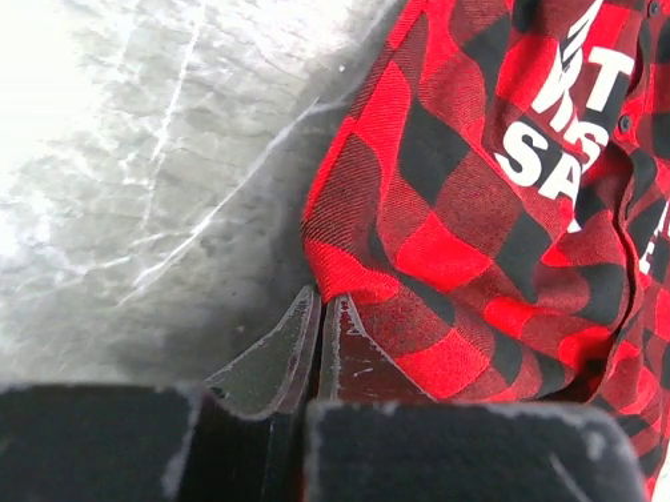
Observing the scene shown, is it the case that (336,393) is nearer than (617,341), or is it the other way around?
(336,393)

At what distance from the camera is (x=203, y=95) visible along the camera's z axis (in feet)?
0.665

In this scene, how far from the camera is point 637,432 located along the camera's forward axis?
1.287 feet

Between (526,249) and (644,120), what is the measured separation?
0.185 m

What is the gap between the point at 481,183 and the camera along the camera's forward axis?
9.58 inches

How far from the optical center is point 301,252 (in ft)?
0.777

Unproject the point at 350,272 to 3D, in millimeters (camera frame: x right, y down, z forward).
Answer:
(5, 6, 157)

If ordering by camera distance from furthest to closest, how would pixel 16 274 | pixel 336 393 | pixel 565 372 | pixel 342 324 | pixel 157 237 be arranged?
pixel 565 372
pixel 157 237
pixel 16 274
pixel 342 324
pixel 336 393

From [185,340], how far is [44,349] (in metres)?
0.050

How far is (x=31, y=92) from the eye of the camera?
0.172m

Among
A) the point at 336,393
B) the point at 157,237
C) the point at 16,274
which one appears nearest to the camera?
the point at 336,393

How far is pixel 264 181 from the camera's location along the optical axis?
0.222 m

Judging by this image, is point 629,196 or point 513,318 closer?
point 513,318

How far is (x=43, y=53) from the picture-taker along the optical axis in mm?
172

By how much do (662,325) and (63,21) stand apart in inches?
18.06

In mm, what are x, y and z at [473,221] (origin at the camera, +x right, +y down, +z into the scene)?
(66, -14, 245)

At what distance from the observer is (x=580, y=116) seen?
0.297 meters

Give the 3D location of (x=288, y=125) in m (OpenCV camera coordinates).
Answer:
(-0.020, -0.054, 0.224)

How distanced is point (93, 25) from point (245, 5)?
5.9 cm

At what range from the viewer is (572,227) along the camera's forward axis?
0.303 metres

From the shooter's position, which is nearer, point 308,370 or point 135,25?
point 308,370

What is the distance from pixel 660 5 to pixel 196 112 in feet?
1.112

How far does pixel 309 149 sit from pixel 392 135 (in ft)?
0.167
